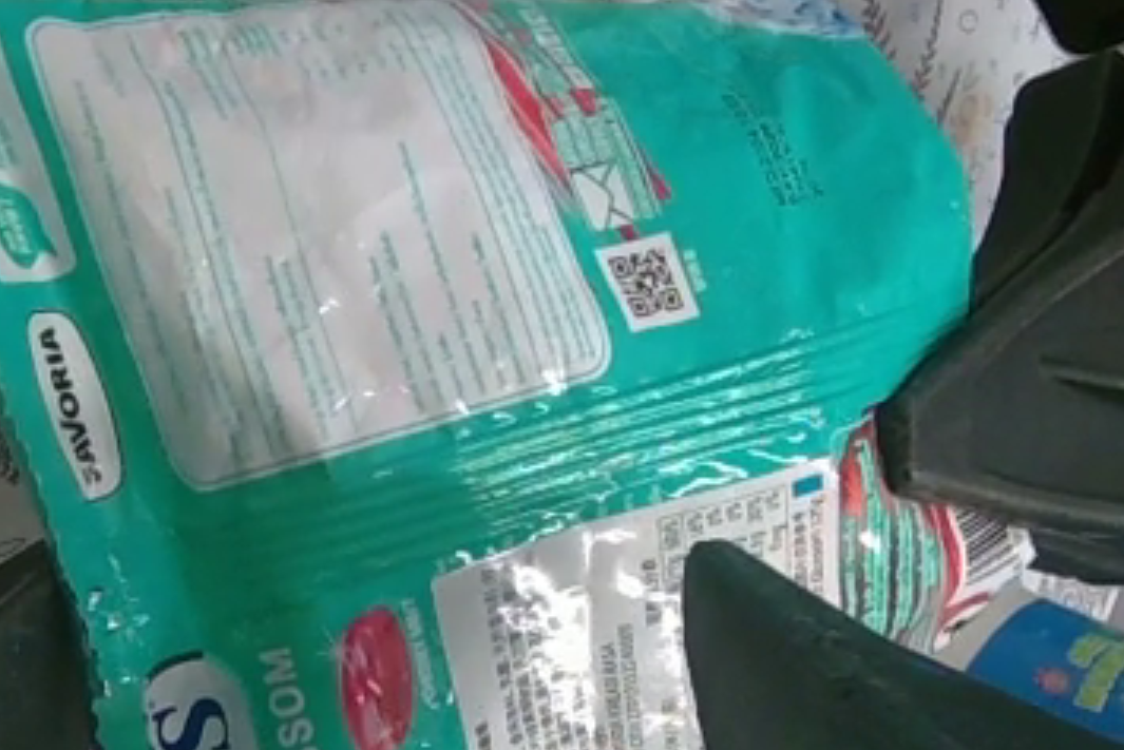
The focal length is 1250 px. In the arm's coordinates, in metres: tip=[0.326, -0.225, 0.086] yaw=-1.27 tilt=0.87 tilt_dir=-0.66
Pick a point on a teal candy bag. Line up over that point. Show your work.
Teal candy bag: at (400, 321)
Going straight down, the gripper lands at: (394, 563)
Offset right in the picture: about 0.004 m
Offset up in the picture: about 0.029 m
Picture right, in the arm's axes = (cos(yaw), sin(yaw)) = (cos(-1.27), sin(-1.27)) = (0.296, -0.955)
Picture up, in the arm's axes = (-sin(yaw), cos(yaw)) = (0.955, 0.296)
Move = offset right * picture right + offset up * picture up = 0.004 * (0.296, -0.955) + 0.029 * (0.955, 0.296) = (0.029, 0.005) m
New position = tip + move = (0.326, -0.225) + (0.029, 0.005) = (0.355, -0.220) m
Length of the move = sqrt(0.029^2 + 0.005^2) = 0.029 m
Lined up before the move (within 0.02 m)? 0.029 >= 0.02, so no
